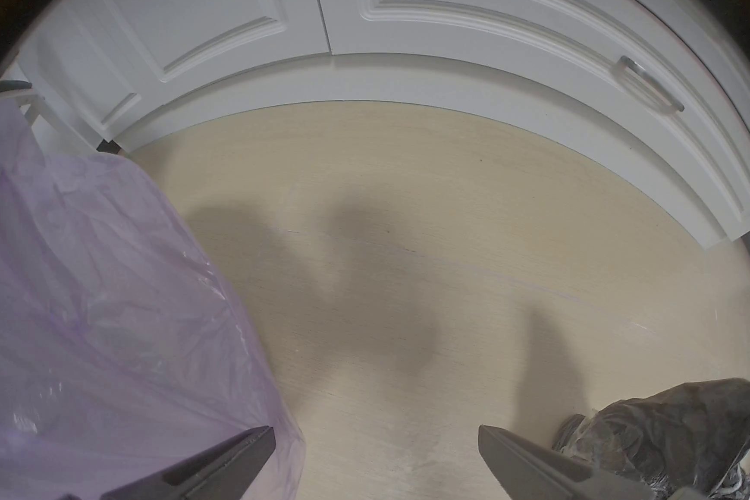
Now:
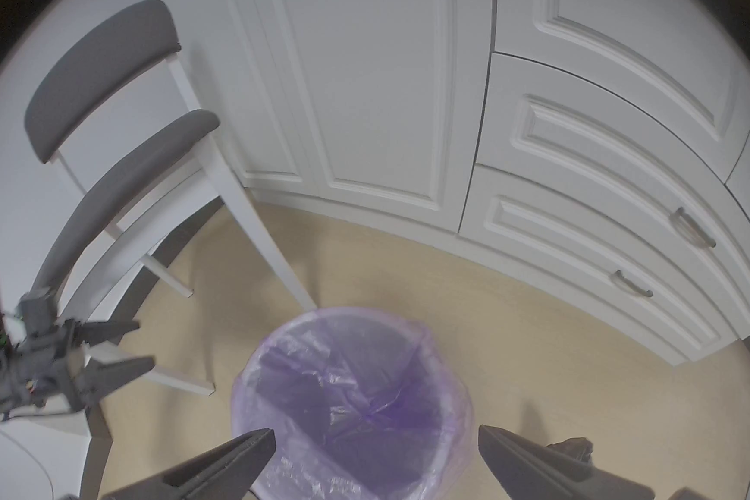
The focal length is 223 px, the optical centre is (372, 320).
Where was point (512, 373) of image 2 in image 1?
[484, 251]
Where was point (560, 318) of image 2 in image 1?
[550, 158]
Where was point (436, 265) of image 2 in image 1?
[315, 117]
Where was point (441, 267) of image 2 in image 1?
[324, 117]
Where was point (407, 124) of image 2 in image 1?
out of view
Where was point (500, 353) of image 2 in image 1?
[449, 216]
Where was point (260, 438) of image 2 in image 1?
on the gripper
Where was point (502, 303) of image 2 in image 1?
[438, 139]
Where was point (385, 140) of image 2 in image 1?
out of view
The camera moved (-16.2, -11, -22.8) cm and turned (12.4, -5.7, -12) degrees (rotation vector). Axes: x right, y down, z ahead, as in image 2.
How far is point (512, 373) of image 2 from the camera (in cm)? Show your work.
Match in image 1: (484, 251)
Lens distortion: too large to triangulate
Depth ≈ 41.8 cm
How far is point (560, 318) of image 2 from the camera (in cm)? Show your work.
Match in image 1: (550, 158)
Lens distortion: too large to triangulate
Depth ≈ 44.8 cm
